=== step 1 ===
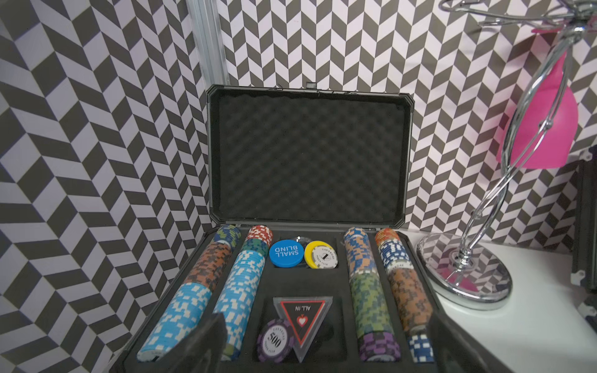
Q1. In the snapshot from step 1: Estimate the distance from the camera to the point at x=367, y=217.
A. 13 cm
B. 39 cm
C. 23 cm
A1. B. 39 cm

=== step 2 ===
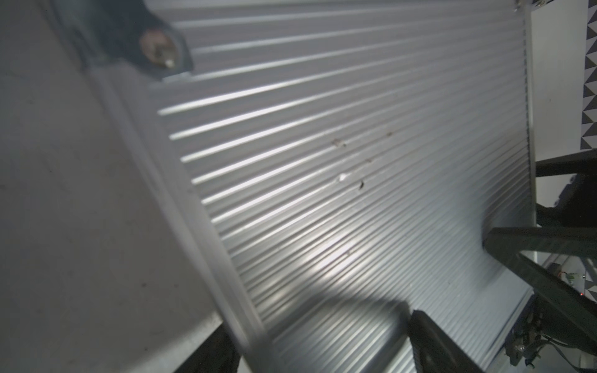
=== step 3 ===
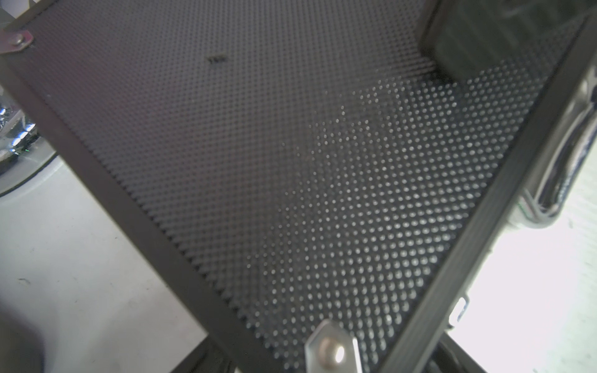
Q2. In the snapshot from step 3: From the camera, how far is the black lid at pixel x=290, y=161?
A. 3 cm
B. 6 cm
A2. B. 6 cm

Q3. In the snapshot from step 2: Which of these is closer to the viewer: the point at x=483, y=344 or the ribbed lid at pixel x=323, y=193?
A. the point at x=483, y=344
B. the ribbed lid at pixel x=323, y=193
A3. B. the ribbed lid at pixel x=323, y=193

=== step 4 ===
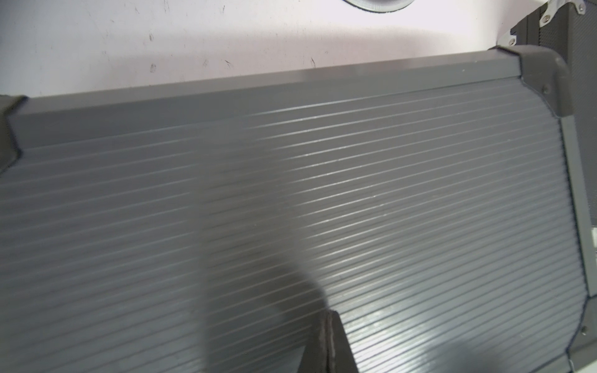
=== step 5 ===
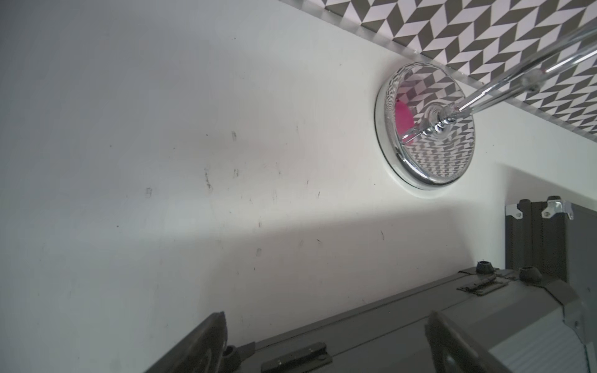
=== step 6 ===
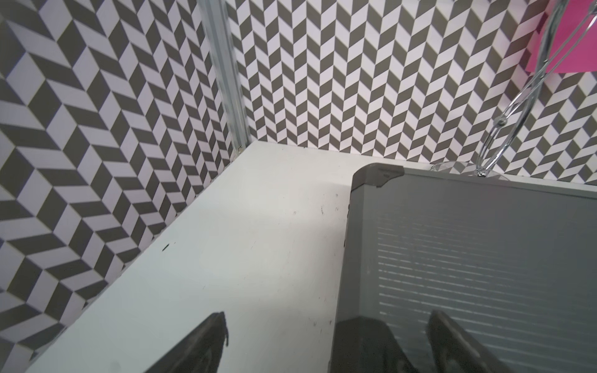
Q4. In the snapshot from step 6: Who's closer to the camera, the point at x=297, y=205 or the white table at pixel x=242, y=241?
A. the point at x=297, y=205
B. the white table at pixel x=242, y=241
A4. B. the white table at pixel x=242, y=241

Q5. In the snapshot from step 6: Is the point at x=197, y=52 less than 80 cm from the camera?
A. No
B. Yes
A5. B. Yes

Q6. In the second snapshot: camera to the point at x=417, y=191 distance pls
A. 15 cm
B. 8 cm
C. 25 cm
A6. B. 8 cm

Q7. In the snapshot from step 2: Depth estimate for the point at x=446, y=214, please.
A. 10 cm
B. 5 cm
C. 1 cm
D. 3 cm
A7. A. 10 cm

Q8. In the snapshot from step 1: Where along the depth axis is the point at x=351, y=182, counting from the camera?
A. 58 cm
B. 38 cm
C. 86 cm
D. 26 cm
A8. B. 38 cm

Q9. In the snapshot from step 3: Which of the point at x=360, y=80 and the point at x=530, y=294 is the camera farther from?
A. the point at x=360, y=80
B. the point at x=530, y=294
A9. B. the point at x=530, y=294

